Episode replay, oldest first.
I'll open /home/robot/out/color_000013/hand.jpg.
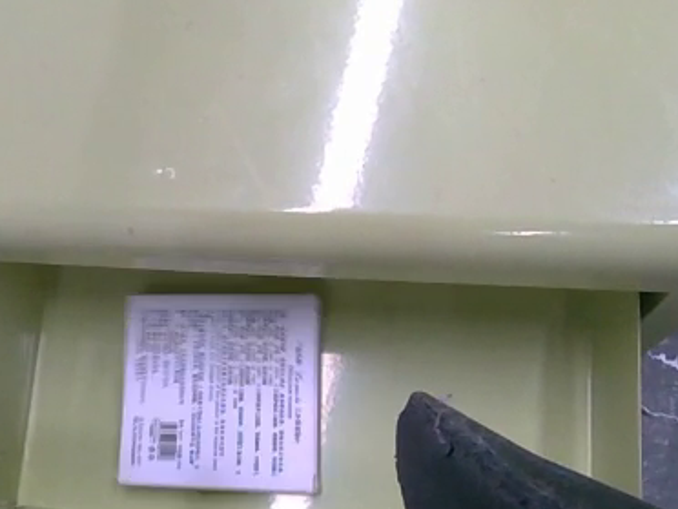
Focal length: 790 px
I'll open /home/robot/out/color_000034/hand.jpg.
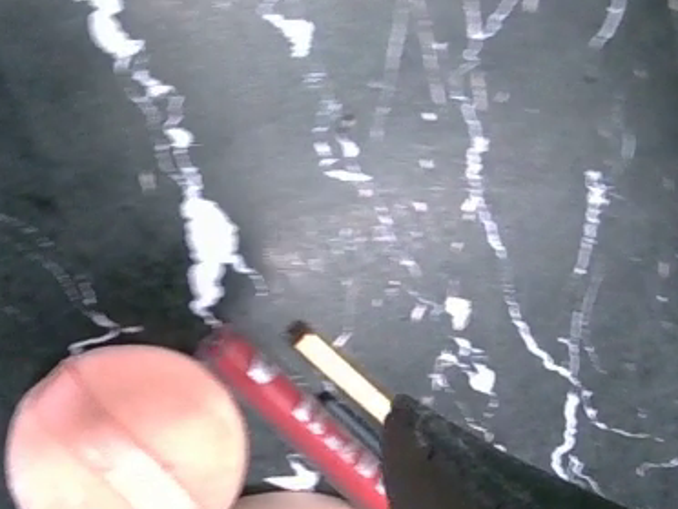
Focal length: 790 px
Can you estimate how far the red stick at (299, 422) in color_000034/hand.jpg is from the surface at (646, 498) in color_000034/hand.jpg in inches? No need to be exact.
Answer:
about 5 inches
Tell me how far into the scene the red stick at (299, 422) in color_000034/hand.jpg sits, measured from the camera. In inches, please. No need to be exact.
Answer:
about 8 inches
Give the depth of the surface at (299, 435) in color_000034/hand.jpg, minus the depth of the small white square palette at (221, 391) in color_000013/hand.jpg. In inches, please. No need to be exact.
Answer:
-4 inches
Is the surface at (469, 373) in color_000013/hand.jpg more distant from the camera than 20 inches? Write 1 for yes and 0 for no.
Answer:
0
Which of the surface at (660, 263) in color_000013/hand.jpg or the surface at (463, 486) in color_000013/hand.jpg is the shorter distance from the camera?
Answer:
the surface at (463, 486) in color_000013/hand.jpg
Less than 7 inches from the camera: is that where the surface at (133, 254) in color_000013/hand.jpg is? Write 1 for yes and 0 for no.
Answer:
0
